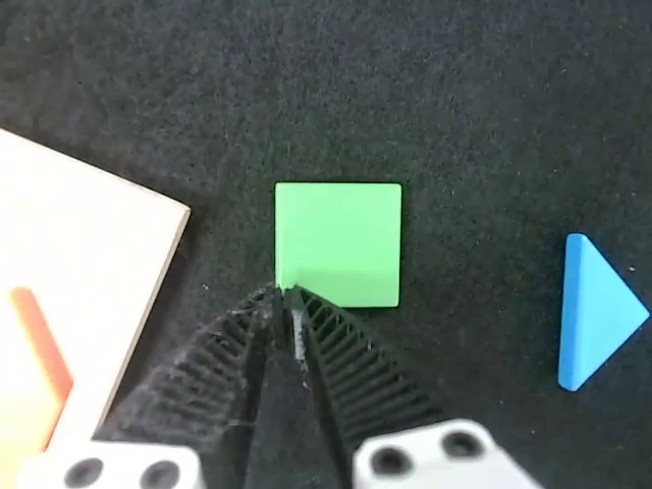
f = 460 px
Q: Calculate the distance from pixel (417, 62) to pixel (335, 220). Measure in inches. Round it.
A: From pixel (417, 62) to pixel (335, 220) it is 2 in.
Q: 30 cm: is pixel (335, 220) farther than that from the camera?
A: No.
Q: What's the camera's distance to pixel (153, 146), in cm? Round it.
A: In camera coordinates, pixel (153, 146) has a depth of 13 cm.
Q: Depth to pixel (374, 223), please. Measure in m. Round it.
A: From where the picture was taken, pixel (374, 223) is about 0.13 m away.
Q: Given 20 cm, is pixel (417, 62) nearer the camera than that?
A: Yes.
